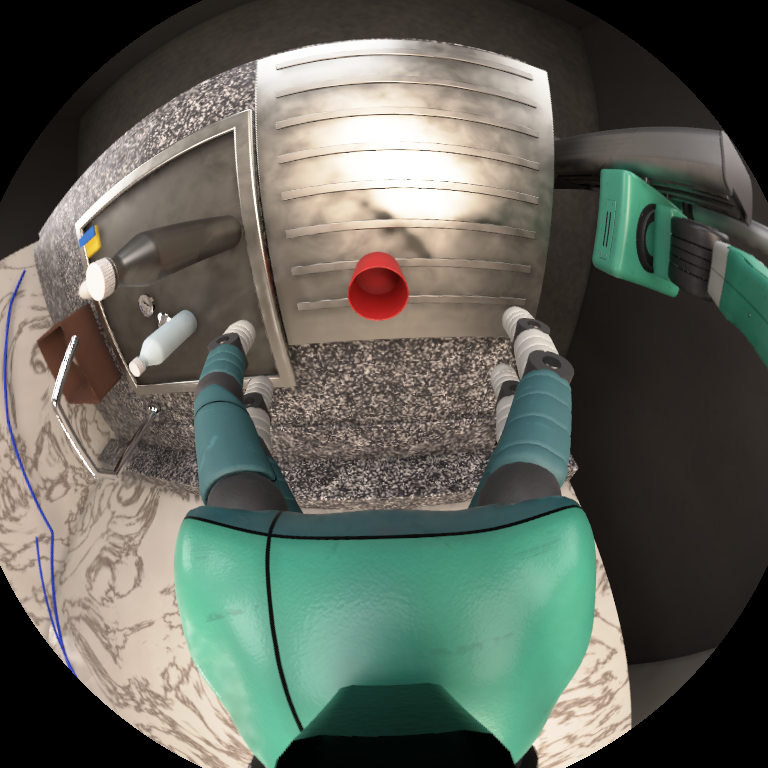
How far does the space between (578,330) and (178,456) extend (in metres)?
2.338

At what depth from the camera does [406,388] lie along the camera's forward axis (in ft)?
1.933

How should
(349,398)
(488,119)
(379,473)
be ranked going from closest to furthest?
(488,119) → (349,398) → (379,473)

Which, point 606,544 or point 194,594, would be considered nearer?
point 194,594

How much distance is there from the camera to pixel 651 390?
808 mm

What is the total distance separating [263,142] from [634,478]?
196.2 cm

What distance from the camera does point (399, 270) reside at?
33.8 centimetres

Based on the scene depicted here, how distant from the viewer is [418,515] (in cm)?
3.8

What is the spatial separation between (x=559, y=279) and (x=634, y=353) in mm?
651

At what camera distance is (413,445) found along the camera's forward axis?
69.4 cm

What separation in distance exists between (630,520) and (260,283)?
1.961m

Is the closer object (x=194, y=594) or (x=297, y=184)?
(x=194, y=594)

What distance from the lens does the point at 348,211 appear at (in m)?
0.343

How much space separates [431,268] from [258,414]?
38.9cm

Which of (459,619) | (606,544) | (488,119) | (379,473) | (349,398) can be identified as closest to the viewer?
(459,619)

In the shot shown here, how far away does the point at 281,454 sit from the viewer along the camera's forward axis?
713 mm

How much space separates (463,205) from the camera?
1.103ft

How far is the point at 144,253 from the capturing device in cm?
15.9

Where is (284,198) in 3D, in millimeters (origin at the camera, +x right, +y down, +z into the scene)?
(-160, -298, 315)

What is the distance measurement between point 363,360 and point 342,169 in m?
0.374

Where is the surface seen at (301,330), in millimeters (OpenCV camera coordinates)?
(-160, -104, 471)

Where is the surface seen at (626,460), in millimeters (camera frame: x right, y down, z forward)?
(1411, 445, 965)

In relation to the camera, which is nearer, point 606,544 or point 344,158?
point 344,158
